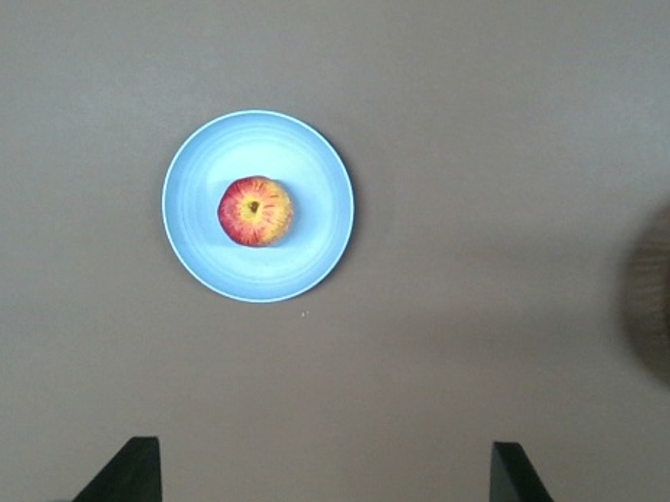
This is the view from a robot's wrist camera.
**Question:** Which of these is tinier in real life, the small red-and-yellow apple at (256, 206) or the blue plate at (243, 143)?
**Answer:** small red-and-yellow apple

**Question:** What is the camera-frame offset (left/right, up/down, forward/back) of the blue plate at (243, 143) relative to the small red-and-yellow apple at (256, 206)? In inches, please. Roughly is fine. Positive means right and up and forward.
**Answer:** [-1, 3, 2]

